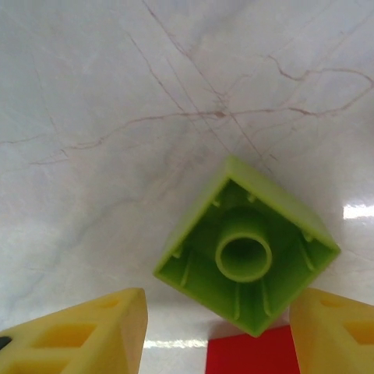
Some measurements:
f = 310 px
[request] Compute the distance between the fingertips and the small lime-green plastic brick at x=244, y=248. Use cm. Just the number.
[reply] 2
